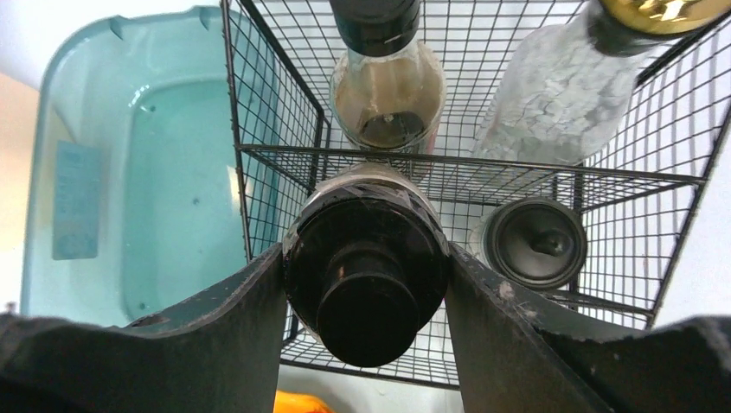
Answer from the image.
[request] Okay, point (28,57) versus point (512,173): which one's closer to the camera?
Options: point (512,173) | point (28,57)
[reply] point (512,173)
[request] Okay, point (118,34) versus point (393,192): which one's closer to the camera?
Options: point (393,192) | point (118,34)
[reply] point (393,192)
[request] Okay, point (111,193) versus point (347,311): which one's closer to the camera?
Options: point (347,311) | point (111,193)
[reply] point (347,311)
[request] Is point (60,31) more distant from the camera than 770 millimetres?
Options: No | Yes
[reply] No
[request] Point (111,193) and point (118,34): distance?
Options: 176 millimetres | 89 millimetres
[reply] 176 millimetres
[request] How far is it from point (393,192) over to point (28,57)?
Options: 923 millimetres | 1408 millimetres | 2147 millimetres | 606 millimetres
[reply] 606 millimetres
